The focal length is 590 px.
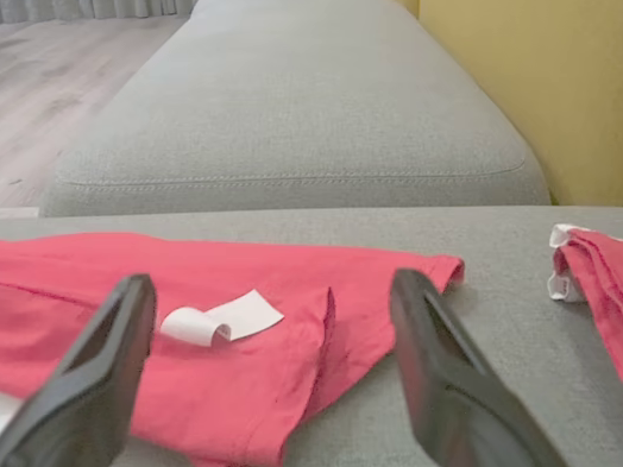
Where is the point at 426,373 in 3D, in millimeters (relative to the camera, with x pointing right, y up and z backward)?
(16, -20, -85)

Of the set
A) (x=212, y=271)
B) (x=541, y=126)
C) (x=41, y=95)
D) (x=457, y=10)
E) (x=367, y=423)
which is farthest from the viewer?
(x=41, y=95)

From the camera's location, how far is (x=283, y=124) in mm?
655

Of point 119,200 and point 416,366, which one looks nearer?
point 416,366

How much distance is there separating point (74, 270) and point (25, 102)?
2004mm

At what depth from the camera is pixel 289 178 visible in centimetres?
59.4

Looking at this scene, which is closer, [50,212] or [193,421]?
[193,421]

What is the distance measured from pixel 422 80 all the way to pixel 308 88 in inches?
6.20

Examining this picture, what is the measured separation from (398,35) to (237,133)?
514mm

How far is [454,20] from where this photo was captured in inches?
45.32

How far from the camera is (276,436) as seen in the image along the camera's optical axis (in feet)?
0.698

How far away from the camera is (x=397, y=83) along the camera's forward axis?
0.773m

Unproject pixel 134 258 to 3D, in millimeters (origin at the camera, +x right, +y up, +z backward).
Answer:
(-99, -14, -321)

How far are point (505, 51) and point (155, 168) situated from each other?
535 mm

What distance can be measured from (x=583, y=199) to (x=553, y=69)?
164 mm

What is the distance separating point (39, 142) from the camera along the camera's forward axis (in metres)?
1.664

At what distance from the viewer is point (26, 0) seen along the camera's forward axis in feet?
11.570

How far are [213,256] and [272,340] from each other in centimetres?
8.4

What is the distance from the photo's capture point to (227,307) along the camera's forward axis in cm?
28.6

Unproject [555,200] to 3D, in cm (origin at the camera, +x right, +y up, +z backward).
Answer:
(27.6, 3.8, -68.6)

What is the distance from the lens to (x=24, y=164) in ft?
4.979

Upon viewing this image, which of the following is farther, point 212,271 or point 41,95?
point 41,95

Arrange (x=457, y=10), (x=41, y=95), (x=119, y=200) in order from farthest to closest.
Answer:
(x=41, y=95), (x=457, y=10), (x=119, y=200)
